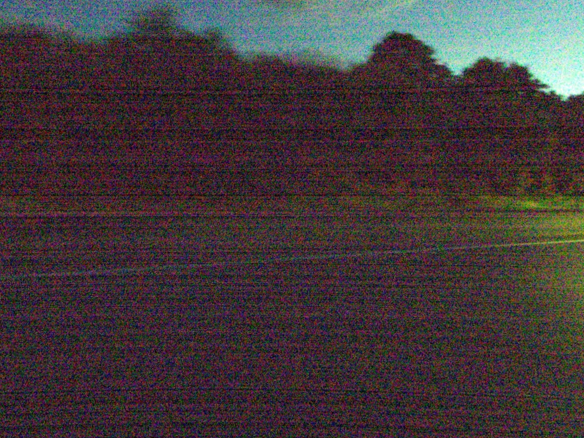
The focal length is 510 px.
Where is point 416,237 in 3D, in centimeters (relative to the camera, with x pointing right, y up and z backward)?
(343, -47, -1509)

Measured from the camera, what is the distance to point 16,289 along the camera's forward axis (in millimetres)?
6797

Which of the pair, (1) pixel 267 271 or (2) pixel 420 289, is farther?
(1) pixel 267 271

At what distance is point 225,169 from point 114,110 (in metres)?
9.71

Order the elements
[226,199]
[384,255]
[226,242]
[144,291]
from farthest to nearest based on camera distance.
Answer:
[226,199]
[384,255]
[226,242]
[144,291]

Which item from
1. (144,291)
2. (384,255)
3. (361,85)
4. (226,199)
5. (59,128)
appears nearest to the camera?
(144,291)

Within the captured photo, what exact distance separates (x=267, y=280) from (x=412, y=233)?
7.76 meters

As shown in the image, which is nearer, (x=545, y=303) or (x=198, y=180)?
(x=545, y=303)

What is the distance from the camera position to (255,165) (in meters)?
38.8

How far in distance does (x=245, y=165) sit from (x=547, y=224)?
23.7 m

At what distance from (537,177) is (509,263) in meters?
54.8

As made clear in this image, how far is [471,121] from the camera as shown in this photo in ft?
174

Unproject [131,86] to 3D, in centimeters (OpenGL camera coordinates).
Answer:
(-1021, 814, -3131)

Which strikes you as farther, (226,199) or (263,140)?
(263,140)

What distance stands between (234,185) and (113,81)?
39.7 ft

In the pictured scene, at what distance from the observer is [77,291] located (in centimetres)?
687

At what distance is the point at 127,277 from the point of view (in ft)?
26.2

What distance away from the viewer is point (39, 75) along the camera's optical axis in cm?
2793

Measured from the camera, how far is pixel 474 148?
53823mm

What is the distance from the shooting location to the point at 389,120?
44899 mm

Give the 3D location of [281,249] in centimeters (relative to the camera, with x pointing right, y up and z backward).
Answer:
(-28, -67, -1207)

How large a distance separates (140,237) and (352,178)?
121 feet

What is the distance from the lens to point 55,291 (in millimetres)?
6845
